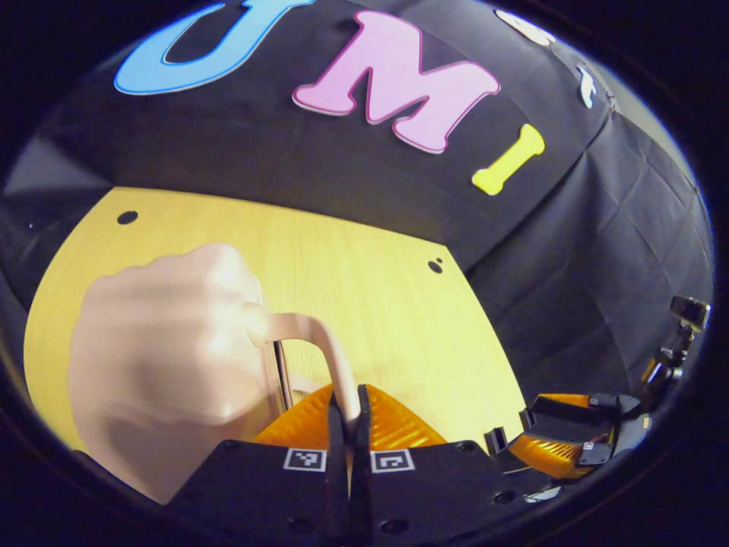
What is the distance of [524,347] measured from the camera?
2.950 feet

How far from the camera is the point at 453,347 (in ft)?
1.837

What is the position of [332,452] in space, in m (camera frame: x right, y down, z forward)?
(-0.010, 0.070, 0.062)

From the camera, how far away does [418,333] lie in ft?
1.784

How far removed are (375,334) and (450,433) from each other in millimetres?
300

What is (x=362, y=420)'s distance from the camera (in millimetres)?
87

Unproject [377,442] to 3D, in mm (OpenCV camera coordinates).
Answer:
(6, 72, 70)

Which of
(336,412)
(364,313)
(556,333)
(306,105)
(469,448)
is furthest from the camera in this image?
(556,333)

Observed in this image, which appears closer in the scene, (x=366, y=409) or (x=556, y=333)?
(x=366, y=409)

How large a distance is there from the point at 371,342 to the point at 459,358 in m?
0.250

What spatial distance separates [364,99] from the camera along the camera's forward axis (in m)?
0.351

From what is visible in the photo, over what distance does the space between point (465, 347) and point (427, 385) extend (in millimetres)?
191

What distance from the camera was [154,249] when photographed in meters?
0.383

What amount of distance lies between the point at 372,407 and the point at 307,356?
30.1cm

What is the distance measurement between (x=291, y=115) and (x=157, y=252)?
0.424 metres

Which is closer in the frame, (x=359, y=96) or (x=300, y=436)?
(x=300, y=436)

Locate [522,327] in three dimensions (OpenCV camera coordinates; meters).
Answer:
(0.687, 0.260, 0.865)

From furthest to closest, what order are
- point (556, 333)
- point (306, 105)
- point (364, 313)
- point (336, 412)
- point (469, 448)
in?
point (556, 333), point (364, 313), point (306, 105), point (336, 412), point (469, 448)

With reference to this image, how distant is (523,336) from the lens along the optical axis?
87.7 centimetres

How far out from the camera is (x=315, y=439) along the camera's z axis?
71 millimetres

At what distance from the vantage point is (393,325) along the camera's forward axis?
0.531 metres

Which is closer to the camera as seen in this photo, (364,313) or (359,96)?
(359,96)

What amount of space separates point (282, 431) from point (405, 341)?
0.466m
